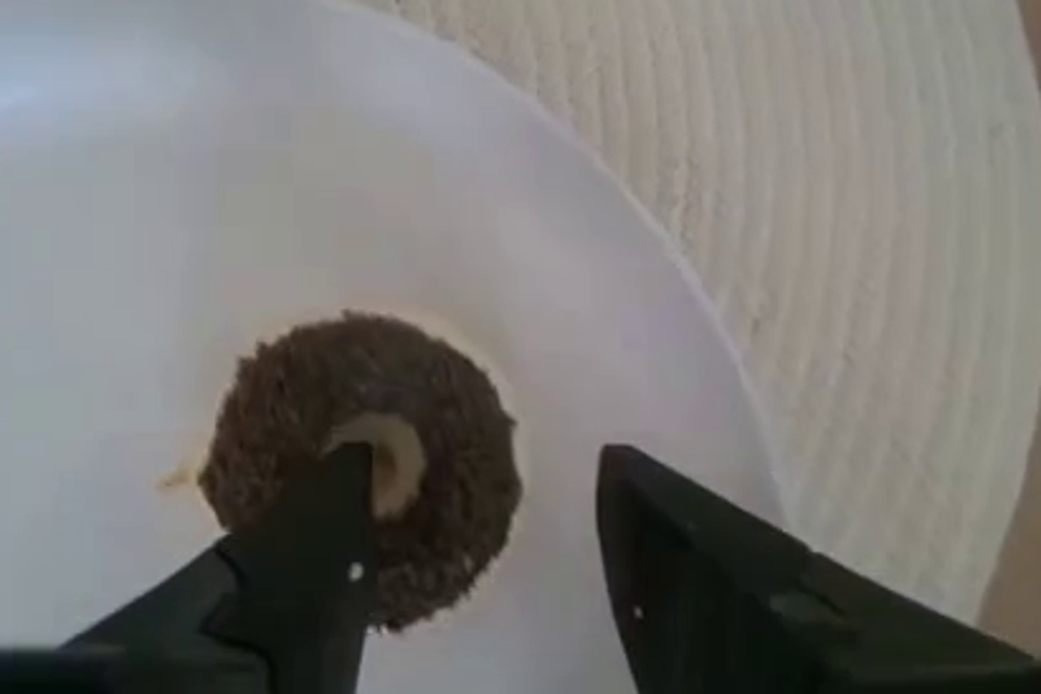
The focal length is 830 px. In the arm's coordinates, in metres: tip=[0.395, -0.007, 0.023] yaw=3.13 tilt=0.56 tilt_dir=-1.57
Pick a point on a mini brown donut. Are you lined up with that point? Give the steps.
Mini brown donut: pixel (353, 376)
Where the gripper would land: (489, 495)
Offset right in the image ≈ -0.019 m
Offset up in the image ≈ 0.017 m
Image right, in the arm's axes = (cos(yaw), sin(yaw)) = (cos(3.13), sin(3.13)) = (-1.000, 0.012)
Image up, in the arm's axes = (-sin(yaw), cos(yaw)) = (-0.012, -1.000)
Move = offset right × image right + offset up × image up = -0.019 × (-1.000, 0.012) + 0.017 × (-0.012, -1.000) = (0.019, -0.017) m
Goal = tip + move = (0.395, -0.007) + (0.019, -0.017) = (0.414, -0.024) m
Length of the move = √(0.019² + (-0.017)²) = 0.025 m
Lined up (within 0.02 m)? 0.025 ≥ 0.02, so no
